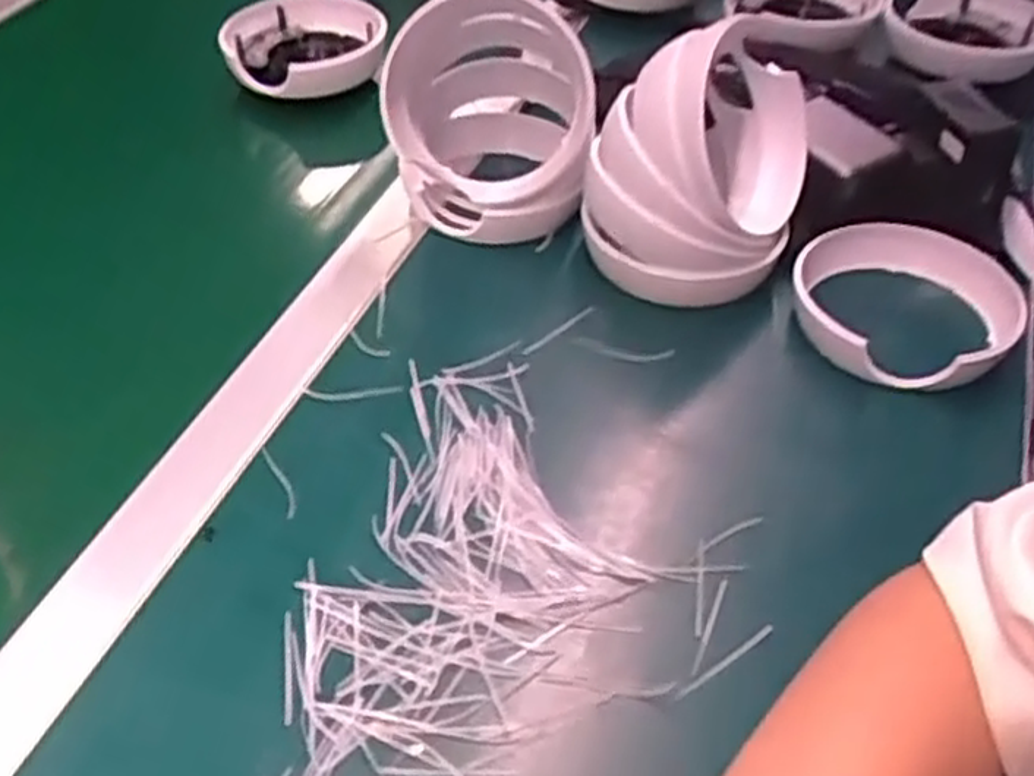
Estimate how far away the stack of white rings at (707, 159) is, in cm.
59.6
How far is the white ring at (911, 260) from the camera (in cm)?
59.2
